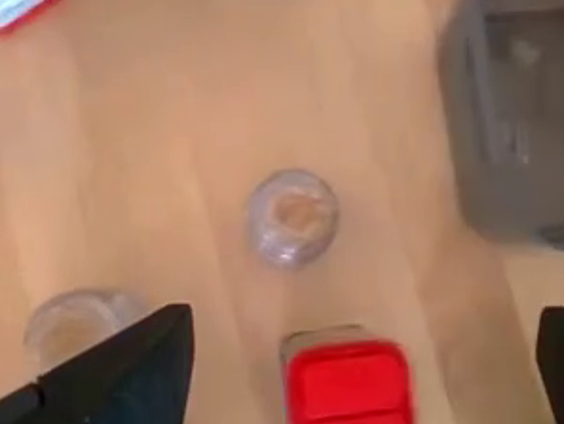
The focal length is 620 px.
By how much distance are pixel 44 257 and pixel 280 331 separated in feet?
0.402

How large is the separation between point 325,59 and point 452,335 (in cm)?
15.9

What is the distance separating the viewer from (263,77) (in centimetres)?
32.6

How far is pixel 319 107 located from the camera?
32.5 centimetres

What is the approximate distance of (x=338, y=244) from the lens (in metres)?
0.317

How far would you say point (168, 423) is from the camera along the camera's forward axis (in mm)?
93

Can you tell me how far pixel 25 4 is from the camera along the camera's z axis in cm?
30.9

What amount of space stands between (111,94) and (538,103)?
0.742 ft

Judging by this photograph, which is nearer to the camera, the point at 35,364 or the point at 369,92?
the point at 35,364

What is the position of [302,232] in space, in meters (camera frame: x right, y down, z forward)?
(0.009, 0.009, 0.258)

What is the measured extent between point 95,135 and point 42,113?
0.029 m

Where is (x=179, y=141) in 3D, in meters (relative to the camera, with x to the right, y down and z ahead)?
(-0.052, -0.036, 0.320)

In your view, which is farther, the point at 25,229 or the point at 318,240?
the point at 25,229

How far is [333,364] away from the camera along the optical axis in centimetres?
23.0

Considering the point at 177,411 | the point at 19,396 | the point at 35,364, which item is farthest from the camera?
the point at 35,364

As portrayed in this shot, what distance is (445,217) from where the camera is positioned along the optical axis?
1.052 feet

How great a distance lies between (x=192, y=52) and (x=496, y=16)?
6.51 inches

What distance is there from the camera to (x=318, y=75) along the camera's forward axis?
327mm

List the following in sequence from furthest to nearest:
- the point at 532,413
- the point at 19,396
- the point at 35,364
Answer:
the point at 532,413 > the point at 35,364 > the point at 19,396

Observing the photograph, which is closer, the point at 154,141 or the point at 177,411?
the point at 177,411

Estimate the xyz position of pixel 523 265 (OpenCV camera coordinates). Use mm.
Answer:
(128, 28, 320)

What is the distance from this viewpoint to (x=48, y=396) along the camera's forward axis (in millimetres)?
72

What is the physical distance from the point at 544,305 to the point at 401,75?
14.3 cm
